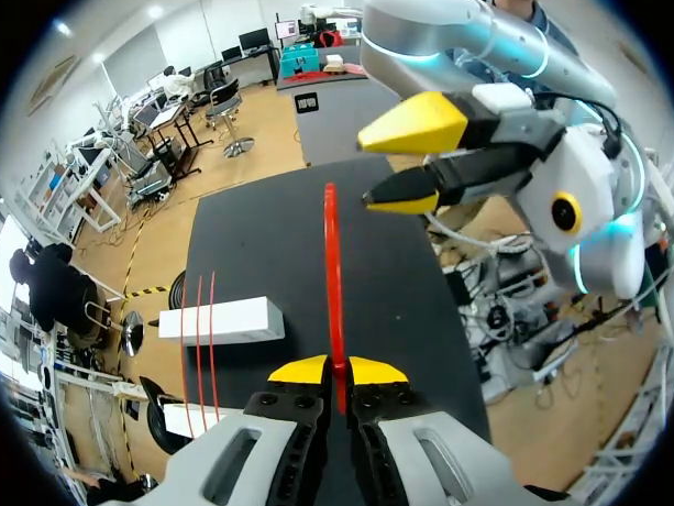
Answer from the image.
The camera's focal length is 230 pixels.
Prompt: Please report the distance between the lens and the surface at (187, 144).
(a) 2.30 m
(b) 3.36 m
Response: a

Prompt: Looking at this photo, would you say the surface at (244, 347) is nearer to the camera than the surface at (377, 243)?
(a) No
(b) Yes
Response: b

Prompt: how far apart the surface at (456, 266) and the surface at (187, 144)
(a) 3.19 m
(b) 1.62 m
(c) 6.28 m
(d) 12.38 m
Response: a

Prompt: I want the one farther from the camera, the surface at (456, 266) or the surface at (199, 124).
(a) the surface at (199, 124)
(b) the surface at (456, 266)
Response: a

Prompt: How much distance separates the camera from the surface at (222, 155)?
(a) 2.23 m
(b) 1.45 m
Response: a

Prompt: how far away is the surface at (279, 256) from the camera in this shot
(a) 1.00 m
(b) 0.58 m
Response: b

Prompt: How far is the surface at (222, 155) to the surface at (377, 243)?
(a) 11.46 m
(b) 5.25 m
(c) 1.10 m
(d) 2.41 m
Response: d

